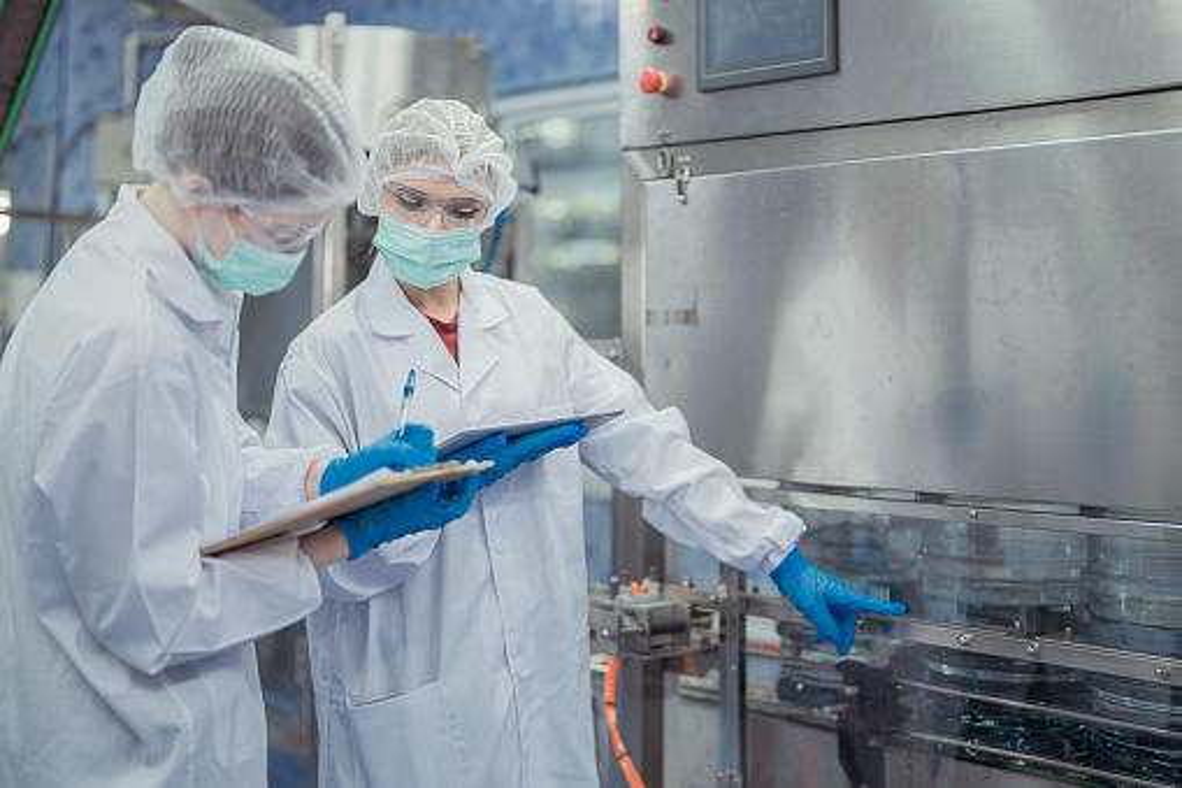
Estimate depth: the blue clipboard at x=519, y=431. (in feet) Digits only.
6.9
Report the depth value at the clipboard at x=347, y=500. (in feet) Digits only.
5.6
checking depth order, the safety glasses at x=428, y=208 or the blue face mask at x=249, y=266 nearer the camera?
blue face mask
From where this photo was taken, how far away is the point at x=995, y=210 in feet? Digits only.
7.4
